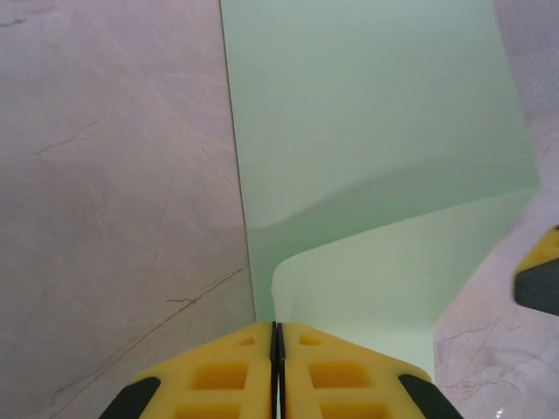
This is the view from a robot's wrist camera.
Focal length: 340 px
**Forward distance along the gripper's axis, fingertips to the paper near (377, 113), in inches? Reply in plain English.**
The along-axis distance from the fingertips to the paper near (377, 113) works out to 3.1 inches.

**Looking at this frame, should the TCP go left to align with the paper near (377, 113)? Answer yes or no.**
No.

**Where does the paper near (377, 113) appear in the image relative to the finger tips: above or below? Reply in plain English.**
The paper near (377, 113) appears above the finger tips in the image.

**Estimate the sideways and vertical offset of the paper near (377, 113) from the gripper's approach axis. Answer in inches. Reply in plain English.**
The in-plane displacement from the gripper axis to the paper near (377, 113) amounts to 1.7 inches right and 1.8 inches up.

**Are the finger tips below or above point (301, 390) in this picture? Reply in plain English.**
In the picture, the finger tips are above point (301, 390).

